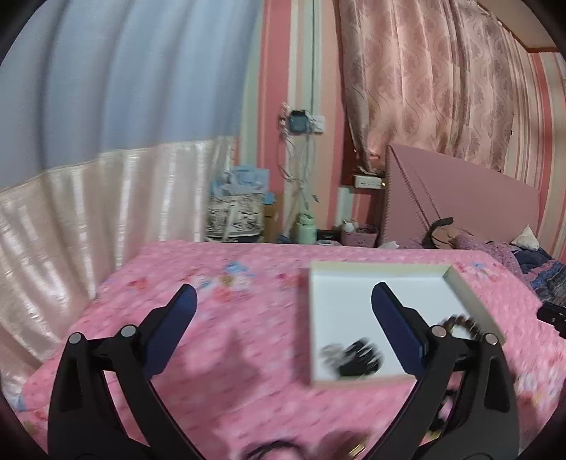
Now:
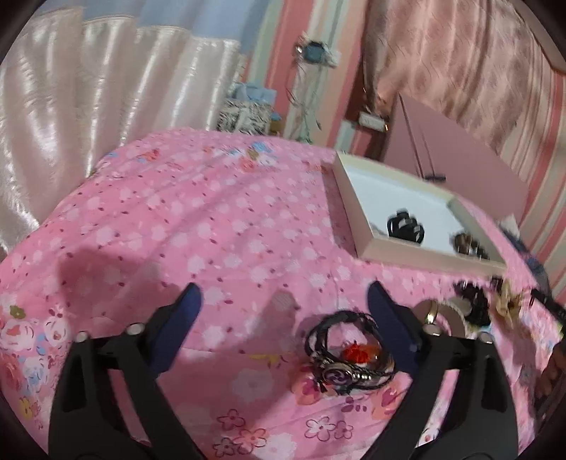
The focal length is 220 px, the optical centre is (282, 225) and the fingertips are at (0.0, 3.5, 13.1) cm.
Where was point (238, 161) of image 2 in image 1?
[211, 294]
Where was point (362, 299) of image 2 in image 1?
[303, 430]
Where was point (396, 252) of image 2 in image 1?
[350, 383]
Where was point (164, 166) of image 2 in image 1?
[150, 303]
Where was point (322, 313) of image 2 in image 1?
[260, 441]
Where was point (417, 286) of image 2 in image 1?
[372, 407]
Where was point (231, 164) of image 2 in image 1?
[204, 299]
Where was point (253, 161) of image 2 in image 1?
[228, 288]
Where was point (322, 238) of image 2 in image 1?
[278, 373]
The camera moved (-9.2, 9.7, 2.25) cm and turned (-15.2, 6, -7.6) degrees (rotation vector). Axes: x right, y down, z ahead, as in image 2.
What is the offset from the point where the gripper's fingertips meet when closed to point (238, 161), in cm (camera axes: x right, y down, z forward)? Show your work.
In image 1: (211, 294)
Lens distortion: too large to triangulate
Depth by eye ≈ 31.3 cm
Right of the camera ≈ -6.5 cm
Down from the camera ≈ -9.6 cm
From the fingertips = (right, down, depth) - fingertips = (-6.5, -9.6, 31.3) - (0.0, 3.5, 13.1) = (-6.5, -13.1, 18.2) cm
Between the fingers? no
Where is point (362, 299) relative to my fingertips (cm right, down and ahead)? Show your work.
In image 1: (303, 430)
Lens distortion: too large to triangulate
Depth by eye ≈ 17.7 cm
Right of the camera ≈ 7.1 cm
Down from the camera ≈ 6.5 cm
From the fingertips = (right, down, depth) - fingertips = (7.1, 6.5, 17.7) - (0.0, 3.5, 13.1) = (7.1, 3.0, 4.6) cm
Between the fingers? no
